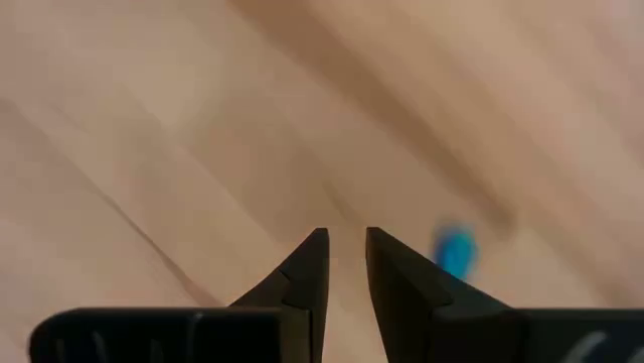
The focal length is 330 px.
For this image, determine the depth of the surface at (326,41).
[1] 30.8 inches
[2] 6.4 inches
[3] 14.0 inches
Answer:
2
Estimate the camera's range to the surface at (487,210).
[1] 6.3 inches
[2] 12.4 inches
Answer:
1
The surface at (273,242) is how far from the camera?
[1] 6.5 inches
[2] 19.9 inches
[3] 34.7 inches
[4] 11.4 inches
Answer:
1
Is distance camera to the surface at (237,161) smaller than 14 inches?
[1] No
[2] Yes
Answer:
2
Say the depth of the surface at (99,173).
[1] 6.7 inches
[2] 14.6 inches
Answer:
1
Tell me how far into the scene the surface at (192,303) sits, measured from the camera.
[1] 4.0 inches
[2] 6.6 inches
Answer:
2
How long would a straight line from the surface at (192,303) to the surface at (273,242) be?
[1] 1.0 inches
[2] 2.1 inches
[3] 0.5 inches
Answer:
2
